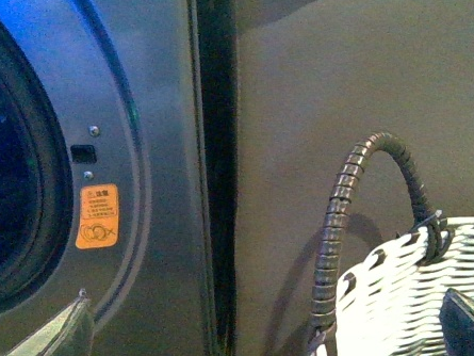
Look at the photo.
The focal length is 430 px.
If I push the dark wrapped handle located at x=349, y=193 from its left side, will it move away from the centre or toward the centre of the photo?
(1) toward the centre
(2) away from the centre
2
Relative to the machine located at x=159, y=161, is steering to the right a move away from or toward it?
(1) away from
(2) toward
1
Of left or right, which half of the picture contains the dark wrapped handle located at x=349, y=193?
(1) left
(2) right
2
